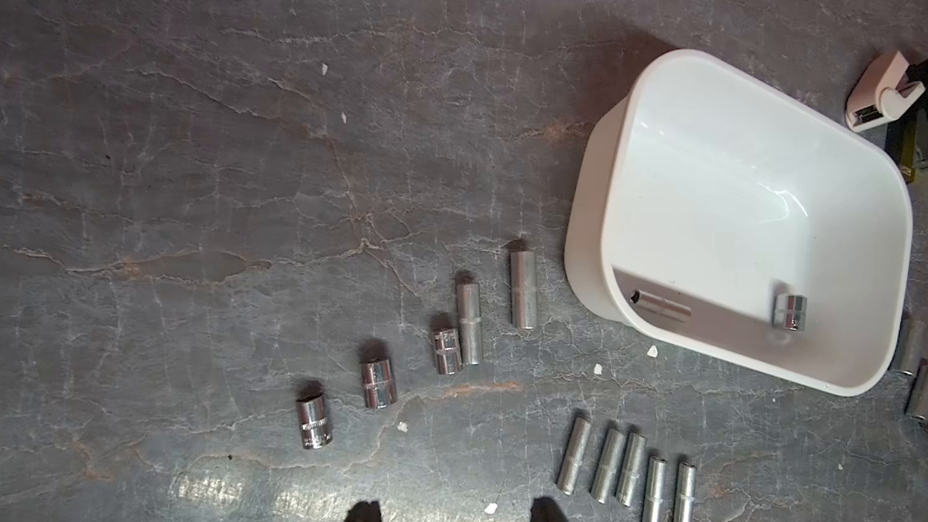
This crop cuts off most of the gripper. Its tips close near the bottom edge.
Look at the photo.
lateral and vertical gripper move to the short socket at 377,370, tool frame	Left by 4 centimetres, then down by 6 centimetres
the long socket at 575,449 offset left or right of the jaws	Right by 8 centimetres
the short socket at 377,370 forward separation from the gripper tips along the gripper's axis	13 centimetres
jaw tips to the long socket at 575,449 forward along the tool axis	14 centimetres
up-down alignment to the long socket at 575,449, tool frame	Down by 13 centimetres
